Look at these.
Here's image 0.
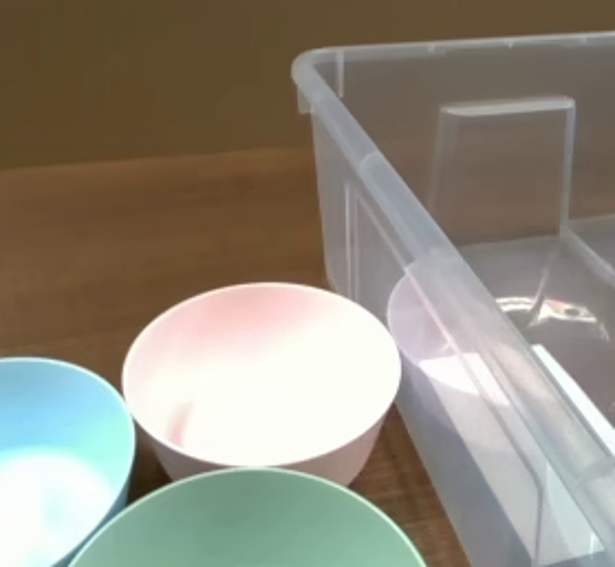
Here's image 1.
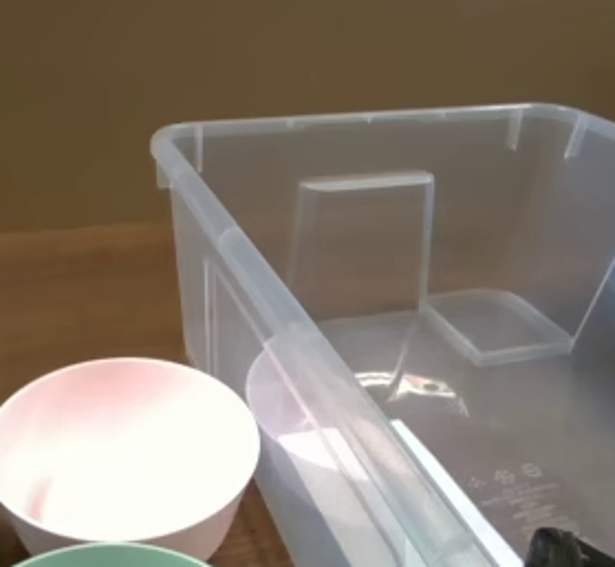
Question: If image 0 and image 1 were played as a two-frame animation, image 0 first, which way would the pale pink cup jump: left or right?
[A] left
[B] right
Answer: [A] left

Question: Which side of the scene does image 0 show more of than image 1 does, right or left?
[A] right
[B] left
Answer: [B] left

